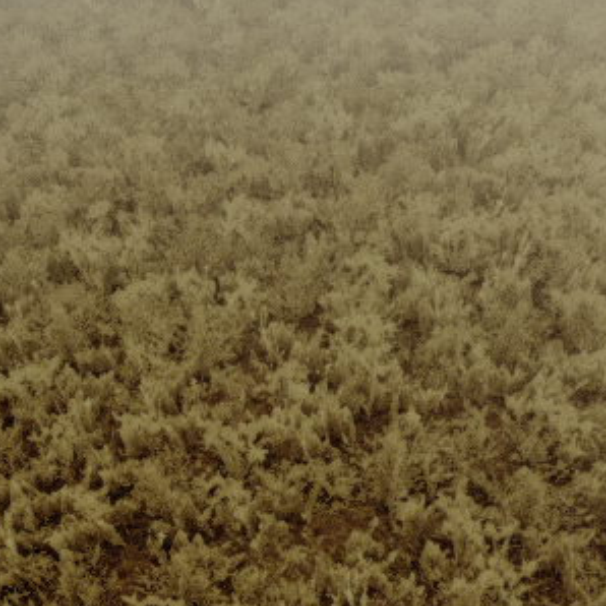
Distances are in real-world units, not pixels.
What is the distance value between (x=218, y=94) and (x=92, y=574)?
738 centimetres

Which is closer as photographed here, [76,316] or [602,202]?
[76,316]

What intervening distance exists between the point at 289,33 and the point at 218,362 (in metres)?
8.12

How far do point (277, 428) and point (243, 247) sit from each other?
2.32m

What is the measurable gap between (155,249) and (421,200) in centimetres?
292

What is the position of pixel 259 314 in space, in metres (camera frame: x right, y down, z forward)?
(-0.45, 0.11, 6.17)

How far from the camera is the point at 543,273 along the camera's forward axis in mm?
6553

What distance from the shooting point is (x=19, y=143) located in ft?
29.1

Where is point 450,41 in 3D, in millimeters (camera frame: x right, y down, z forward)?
(2026, -3813, 10396)

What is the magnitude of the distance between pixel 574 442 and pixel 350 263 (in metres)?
2.42

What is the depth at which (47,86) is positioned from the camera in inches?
379

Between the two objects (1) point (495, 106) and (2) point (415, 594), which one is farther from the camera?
(1) point (495, 106)

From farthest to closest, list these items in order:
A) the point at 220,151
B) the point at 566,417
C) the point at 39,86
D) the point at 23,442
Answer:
the point at 39,86 → the point at 220,151 → the point at 23,442 → the point at 566,417

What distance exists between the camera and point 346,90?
8.92 meters

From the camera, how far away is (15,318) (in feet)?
18.3

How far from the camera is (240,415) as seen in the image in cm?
540

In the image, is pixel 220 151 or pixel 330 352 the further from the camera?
pixel 220 151

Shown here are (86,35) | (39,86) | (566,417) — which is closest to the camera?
(566,417)

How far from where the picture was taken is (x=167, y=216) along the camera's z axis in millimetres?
7063

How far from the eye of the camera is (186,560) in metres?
3.90

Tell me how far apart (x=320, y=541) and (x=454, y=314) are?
7.84ft

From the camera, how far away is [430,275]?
6270 millimetres

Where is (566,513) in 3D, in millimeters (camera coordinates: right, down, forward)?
(1705, 1428, 4768)
